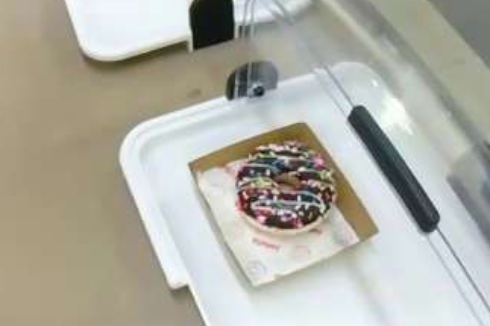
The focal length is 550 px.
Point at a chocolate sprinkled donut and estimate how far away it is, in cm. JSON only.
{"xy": [284, 181], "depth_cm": 50.4}
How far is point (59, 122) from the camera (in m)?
0.572
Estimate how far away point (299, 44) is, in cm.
39.8
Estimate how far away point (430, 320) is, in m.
0.470
